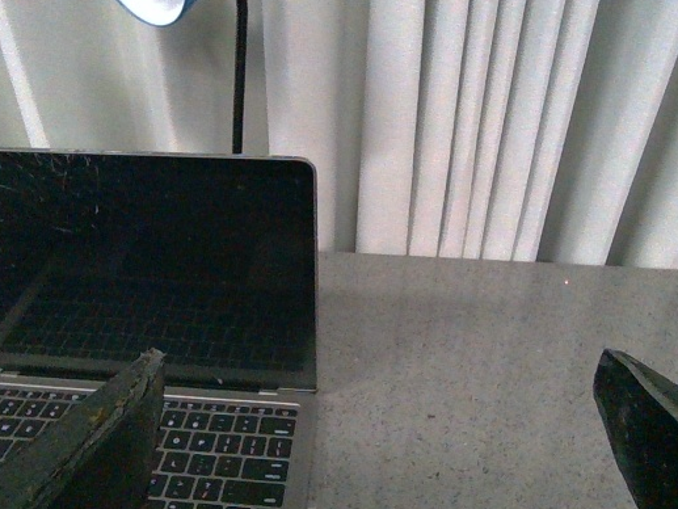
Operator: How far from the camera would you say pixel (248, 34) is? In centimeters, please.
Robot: 52.4 centimeters
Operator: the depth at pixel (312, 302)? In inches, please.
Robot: 14.5 inches
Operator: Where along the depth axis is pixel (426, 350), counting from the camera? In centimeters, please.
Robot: 48.8 centimeters
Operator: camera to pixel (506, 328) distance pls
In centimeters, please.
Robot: 51.8 centimeters
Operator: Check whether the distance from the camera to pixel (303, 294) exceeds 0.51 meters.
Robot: nope
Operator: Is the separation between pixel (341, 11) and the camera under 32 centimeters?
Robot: nope
